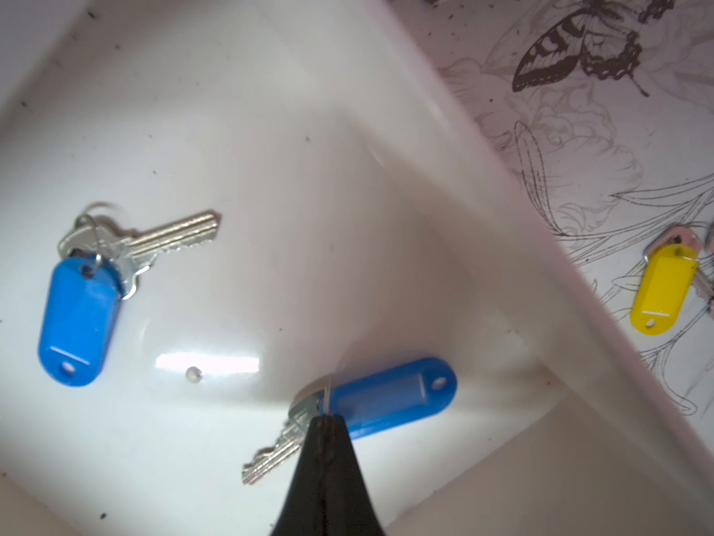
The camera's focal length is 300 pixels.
depth of the surface at (118, 360) = 101 mm.
drawer position in the image = (230, 139)
depth reading for the surface at (125, 207) = 89 mm.
